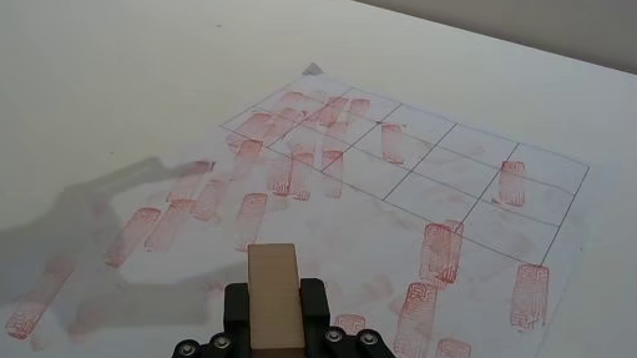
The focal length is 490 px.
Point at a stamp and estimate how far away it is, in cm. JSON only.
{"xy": [276, 312], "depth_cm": 16.0}
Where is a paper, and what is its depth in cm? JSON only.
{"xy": [350, 174], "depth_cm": 27.4}
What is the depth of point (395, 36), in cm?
41.6
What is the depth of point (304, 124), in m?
0.315
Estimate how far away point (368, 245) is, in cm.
23.3
